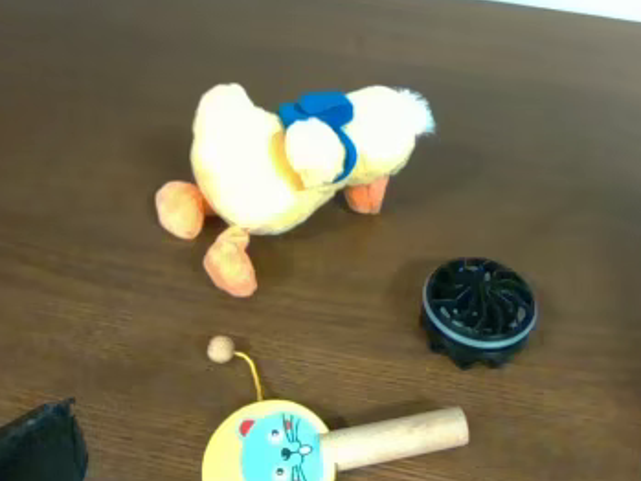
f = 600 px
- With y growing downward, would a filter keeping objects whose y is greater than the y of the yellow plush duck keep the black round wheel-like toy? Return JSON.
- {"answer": "yes"}
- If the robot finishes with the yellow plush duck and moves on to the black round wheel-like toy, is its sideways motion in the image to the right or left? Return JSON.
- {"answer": "right"}
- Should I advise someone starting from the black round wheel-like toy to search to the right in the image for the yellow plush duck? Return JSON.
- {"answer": "no"}
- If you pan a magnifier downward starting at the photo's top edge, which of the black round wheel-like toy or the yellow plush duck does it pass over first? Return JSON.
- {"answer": "the yellow plush duck"}
